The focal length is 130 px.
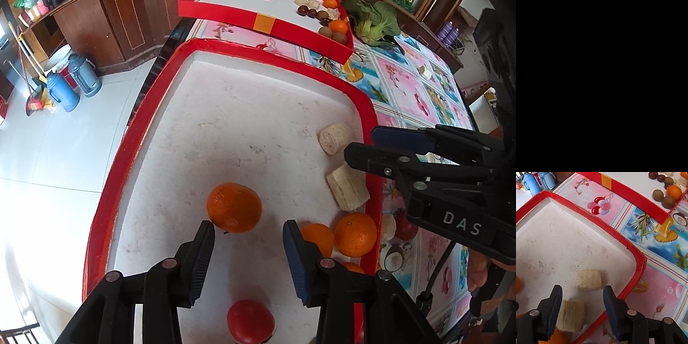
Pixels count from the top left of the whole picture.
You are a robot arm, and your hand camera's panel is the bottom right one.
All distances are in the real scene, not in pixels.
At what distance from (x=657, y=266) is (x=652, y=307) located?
58mm

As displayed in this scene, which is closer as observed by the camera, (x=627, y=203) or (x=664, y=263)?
(x=664, y=263)

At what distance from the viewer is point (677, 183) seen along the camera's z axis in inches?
8.82

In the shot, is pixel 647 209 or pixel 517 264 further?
pixel 647 209

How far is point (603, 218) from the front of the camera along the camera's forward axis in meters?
0.21

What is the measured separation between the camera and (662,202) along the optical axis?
0.20m

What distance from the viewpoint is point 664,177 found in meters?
0.22

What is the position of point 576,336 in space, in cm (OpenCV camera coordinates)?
(-2.7, 9.5, 13.2)

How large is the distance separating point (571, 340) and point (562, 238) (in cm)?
14.2

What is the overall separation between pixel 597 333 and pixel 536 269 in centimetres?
12.1

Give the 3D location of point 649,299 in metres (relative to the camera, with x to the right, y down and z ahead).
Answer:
(0.064, 0.054, 0.155)

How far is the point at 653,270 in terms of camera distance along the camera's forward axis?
17.0 centimetres

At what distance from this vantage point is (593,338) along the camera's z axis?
13.9 centimetres

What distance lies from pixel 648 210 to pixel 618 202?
0.187 feet

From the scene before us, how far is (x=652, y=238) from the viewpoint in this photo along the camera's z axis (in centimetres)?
18.8

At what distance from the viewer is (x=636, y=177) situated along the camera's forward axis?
0.782 ft

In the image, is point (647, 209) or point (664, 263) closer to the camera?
point (664, 263)
